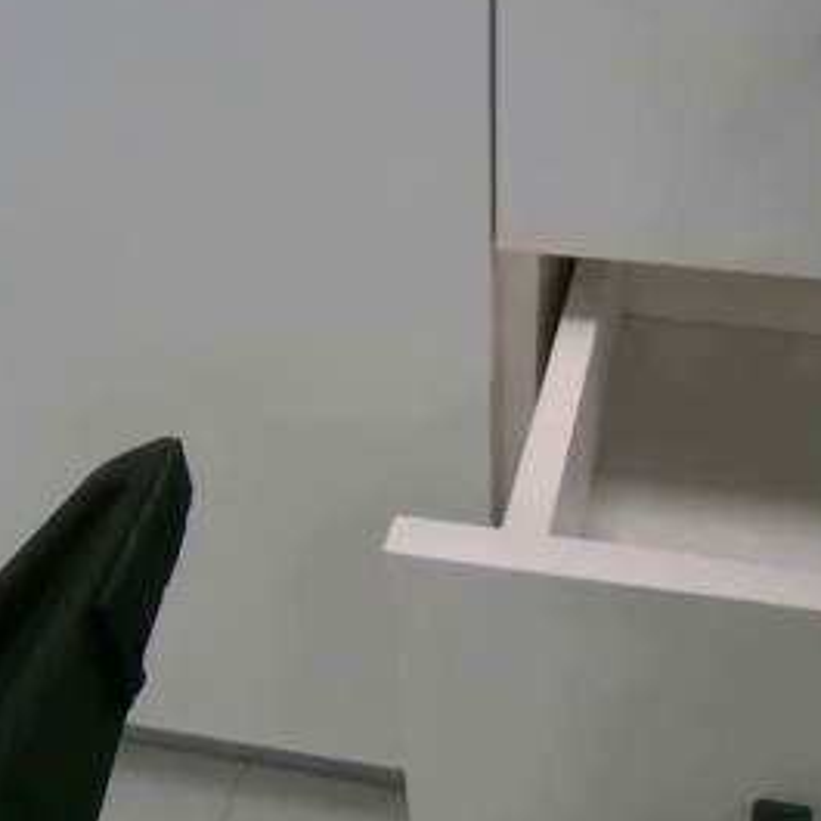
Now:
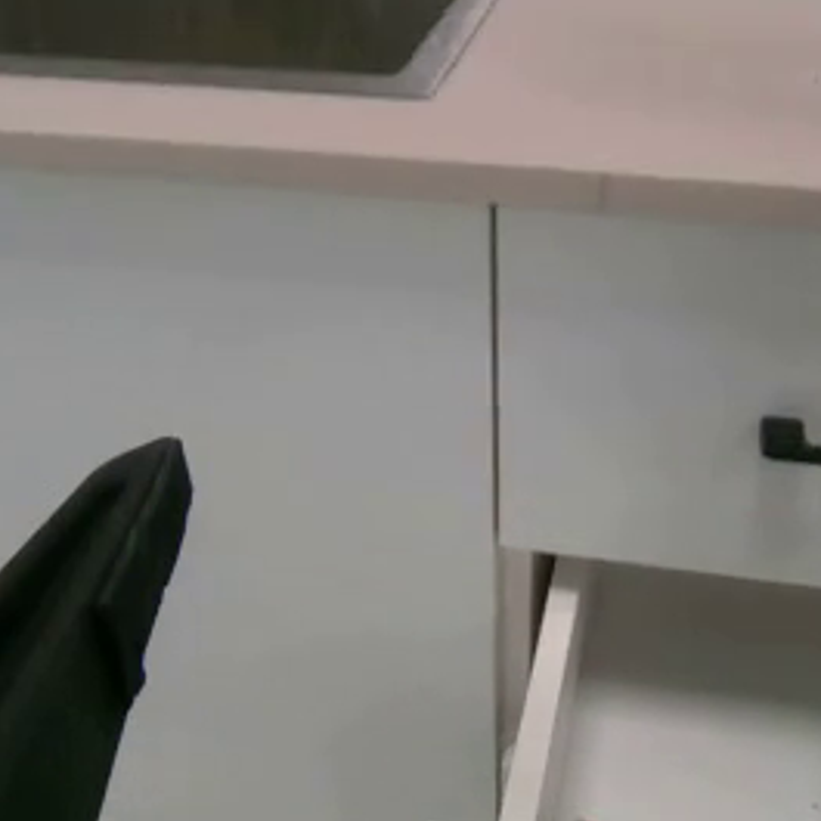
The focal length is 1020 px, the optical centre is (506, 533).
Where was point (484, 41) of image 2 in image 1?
out of view
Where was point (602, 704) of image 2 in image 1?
[625, 506]
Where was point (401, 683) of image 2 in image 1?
[378, 467]
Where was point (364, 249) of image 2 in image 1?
out of view
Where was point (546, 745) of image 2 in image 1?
[561, 466]
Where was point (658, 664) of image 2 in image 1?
[691, 466]
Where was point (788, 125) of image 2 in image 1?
out of view
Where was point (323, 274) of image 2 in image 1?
out of view
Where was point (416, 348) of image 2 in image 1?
out of view
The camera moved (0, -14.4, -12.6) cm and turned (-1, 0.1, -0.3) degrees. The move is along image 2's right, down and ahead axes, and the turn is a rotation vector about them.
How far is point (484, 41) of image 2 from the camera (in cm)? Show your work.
Same point in image 1: out of view, so can't triangulate
Depth ≈ 53.8 cm
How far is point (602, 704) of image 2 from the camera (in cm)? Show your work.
Same point in image 1: (625, 506)
Lens distortion: small
Without the rotation = (625, 506) rotated by (1, -0.1, 0.3) degrees = (623, 489)
Disparity in y = 489 - 704 = -215 px
Pixels from centre = 489 - 533 = -44 px
Depth = (focal length * move down - pixels from centre * move ahead) / disparity = (1020 * (-14.4) - (-44) * (-12.6)) / (-215) = (-14688 - 554.4) / (-215) = -15242.4 / (-215) = 70.9 cm
